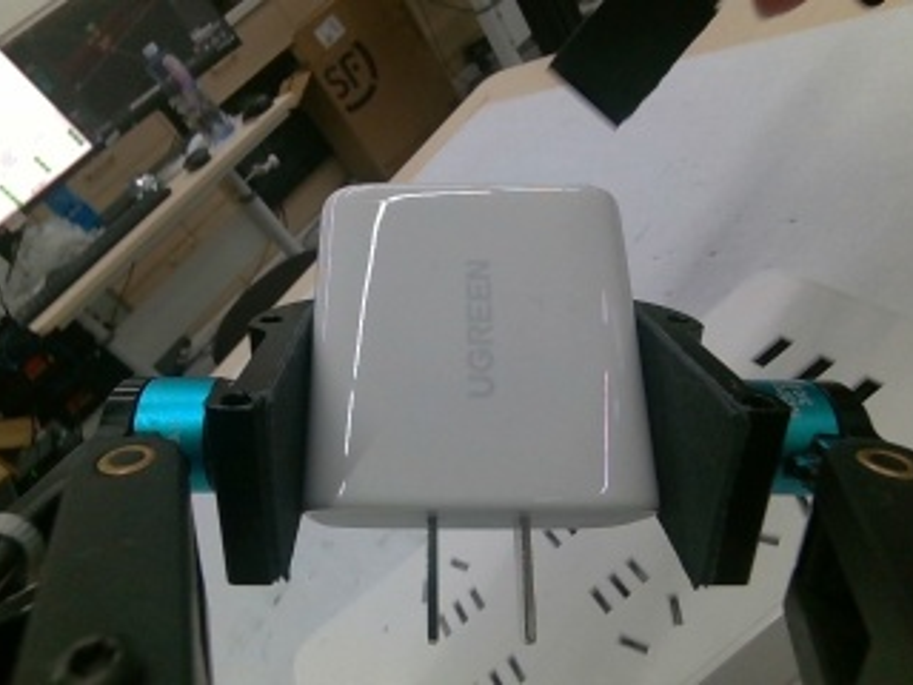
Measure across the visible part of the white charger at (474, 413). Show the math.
Actual span ≈ 4.6 cm
Endpoints: (312, 413), (646, 413)
Apparent span = 646 − 312 = 334 px
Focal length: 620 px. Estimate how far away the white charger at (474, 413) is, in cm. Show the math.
Distance = focal length × actual span ÷ apparent span = 620 × 4.6 ÷ 334 = 8.5 cm
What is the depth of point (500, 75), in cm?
62.7
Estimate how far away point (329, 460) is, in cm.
8.5
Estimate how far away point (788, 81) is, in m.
0.337
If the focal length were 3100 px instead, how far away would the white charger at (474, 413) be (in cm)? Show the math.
Distance = focal length × actual span ÷ apparent span = 3100 × 4.6 ÷ 334 = 42.7 cm
